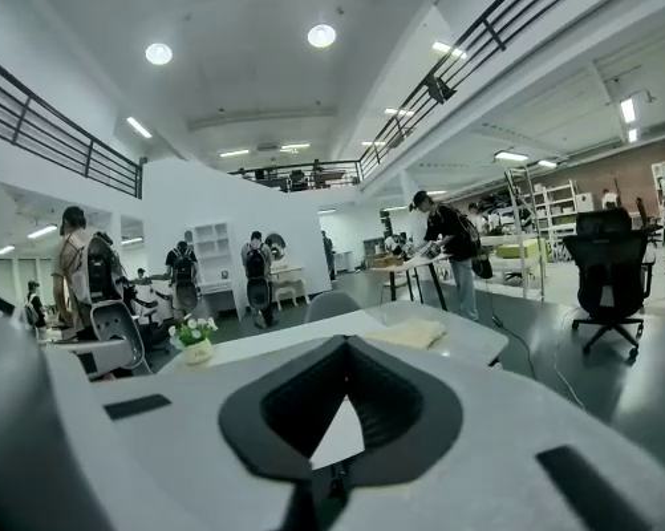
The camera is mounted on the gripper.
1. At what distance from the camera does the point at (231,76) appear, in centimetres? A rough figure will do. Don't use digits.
three hundred fifty-seven centimetres
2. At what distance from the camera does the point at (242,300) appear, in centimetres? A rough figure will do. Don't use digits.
three hundred eighty-three centimetres
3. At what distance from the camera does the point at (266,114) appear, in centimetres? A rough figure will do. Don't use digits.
five hundred thirty-four centimetres
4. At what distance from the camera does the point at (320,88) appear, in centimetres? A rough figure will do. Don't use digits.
four hundred fifty-six centimetres
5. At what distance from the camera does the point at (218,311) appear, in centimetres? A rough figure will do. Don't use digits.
three hundred eighty-seven centimetres
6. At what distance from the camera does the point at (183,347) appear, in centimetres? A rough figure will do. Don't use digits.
sixty-five centimetres
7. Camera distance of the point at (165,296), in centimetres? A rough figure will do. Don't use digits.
three hundred sixteen centimetres
